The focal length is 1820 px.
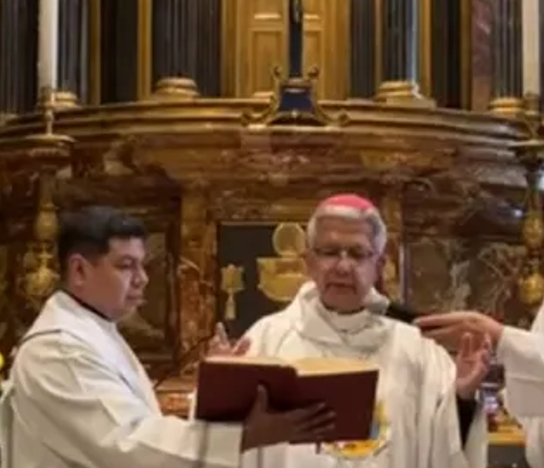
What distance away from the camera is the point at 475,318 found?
4.34 metres

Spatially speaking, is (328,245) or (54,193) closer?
(328,245)

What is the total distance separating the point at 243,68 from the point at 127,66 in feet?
1.90

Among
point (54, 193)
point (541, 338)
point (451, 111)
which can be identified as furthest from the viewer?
point (451, 111)

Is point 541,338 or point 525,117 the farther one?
point 525,117

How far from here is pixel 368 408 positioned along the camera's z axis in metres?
4.02

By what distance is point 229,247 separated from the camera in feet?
22.1

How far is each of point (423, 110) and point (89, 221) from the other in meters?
3.07

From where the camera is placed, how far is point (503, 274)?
7128mm

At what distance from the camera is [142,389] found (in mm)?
4403

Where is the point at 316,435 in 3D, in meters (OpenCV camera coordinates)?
(0.10, 0.45, 4.05)

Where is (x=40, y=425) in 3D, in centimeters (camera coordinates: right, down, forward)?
(-54, 44, 423)

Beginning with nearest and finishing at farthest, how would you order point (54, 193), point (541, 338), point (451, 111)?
point (541, 338) → point (54, 193) → point (451, 111)

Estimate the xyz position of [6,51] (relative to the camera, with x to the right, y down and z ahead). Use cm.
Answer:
(-117, -81, 814)

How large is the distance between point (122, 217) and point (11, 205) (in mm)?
3100

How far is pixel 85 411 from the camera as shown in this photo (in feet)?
13.6

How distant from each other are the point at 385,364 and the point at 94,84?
3816 millimetres

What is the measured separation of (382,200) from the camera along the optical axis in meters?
6.84

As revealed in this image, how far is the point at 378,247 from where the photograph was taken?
4.51m

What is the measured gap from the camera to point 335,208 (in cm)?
442

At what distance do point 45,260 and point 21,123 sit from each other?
1.96 meters

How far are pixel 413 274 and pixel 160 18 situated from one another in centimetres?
154
